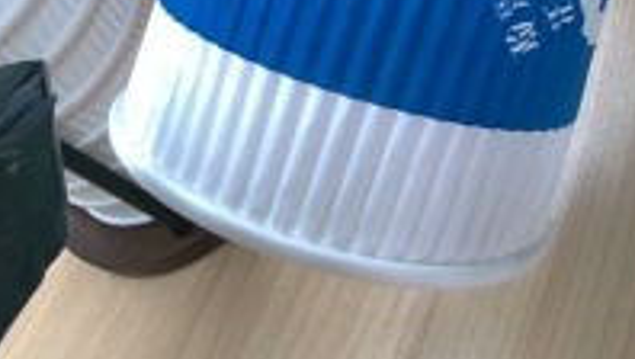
Q1. Find the real distance, not the image one, between point column 482, row 129 and point column 582, row 27. I need it in cm.
A1. ~2.0 centimetres.

Q2. How far into the scene is point column 354, row 65, counting from the camera? I need it in cm.
A2. ~8.6 centimetres.

Q3. Calculate the distance from point column 306, row 136 to point column 213, row 200. I need it in cm.
A3. ~1.7 centimetres.

